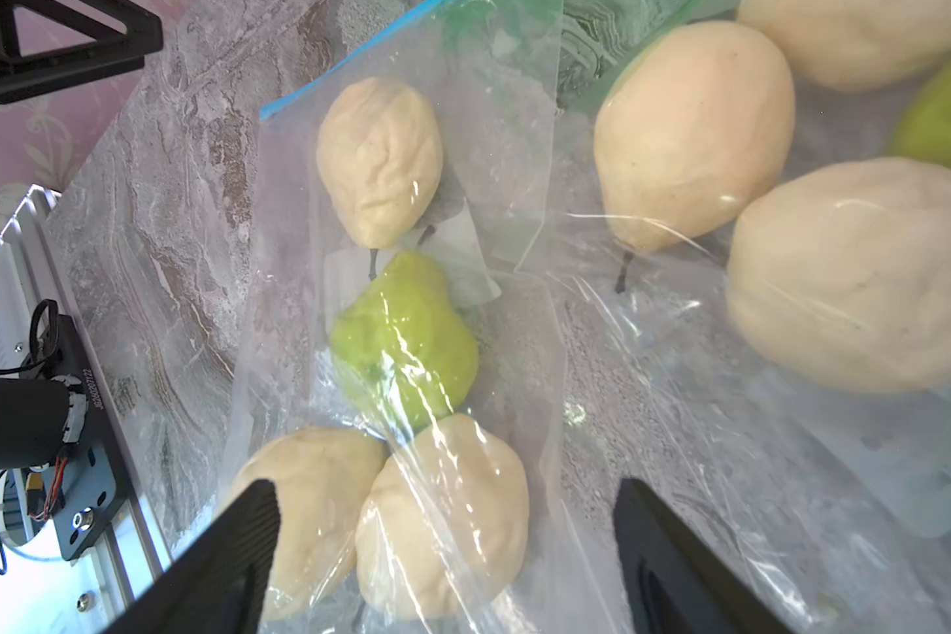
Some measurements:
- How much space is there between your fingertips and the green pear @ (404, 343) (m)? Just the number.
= 0.111
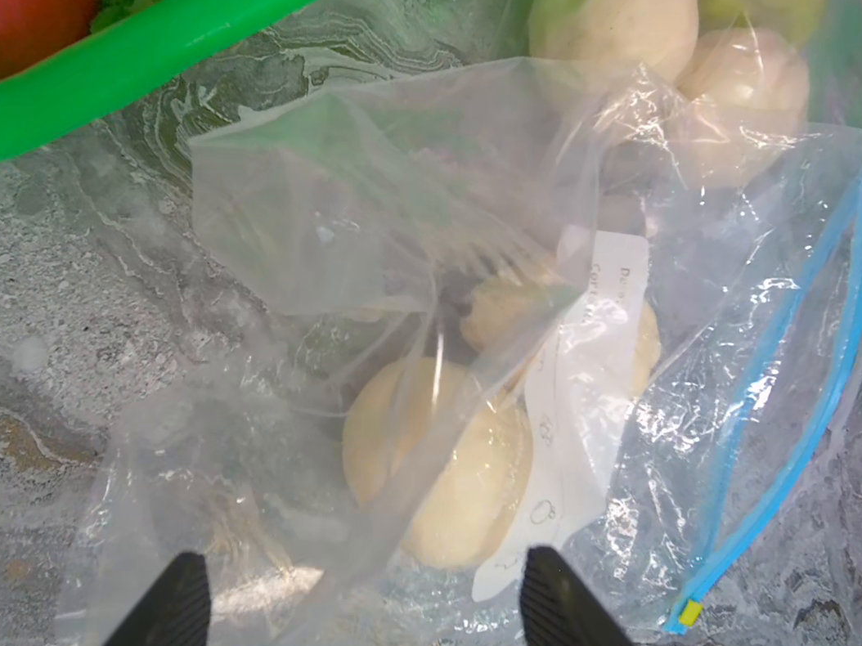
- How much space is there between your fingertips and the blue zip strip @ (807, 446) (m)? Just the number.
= 0.373
